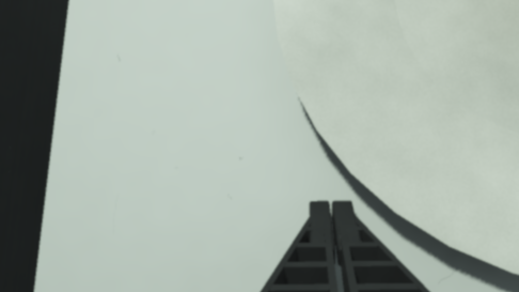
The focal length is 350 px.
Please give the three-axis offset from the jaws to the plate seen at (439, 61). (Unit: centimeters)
Roughly 5.0 cm right, 5.6 cm up and 3.6 cm forward.
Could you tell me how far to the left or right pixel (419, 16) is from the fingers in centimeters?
That's 4.2 cm right.
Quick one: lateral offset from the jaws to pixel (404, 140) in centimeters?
3.1 cm right.
